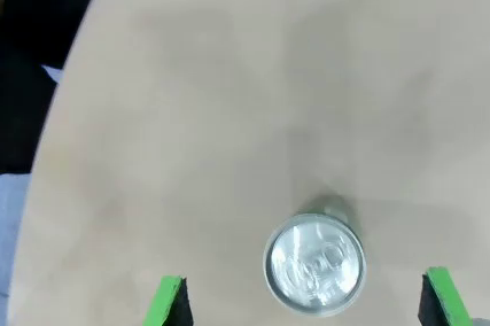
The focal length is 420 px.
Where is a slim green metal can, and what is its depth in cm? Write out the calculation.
Pixel: (315, 265)
Edge pixels: (299, 212), (329, 313)
Apparent size = √((329 - 299)² + (313 - 212)²) = 105 px
Actual size ≈ 5.5 cm
Depth = focal length · actual size / apparent size = 420 · 5.5 / 105 = 22.0 cm
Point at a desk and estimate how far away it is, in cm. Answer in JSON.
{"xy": [422, 59], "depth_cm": 32.8}
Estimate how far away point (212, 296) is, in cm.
34.6
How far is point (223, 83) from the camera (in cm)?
34.4
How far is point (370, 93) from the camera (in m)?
0.332
